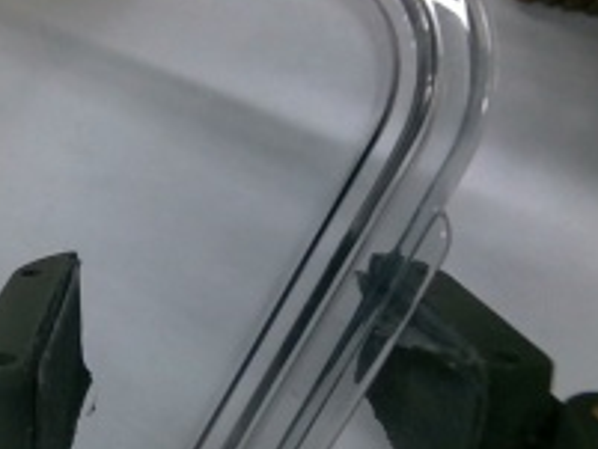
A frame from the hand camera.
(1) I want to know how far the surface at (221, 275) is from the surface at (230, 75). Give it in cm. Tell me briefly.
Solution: Roughly 5.3 centimetres.
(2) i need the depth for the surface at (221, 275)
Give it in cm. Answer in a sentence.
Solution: The surface at (221, 275) sits about 13.8 centimetres away.
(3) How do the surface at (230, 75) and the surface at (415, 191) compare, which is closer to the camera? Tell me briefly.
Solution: Looks like the surface at (415, 191).
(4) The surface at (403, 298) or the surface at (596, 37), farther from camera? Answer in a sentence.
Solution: I'd go with the surface at (596, 37).
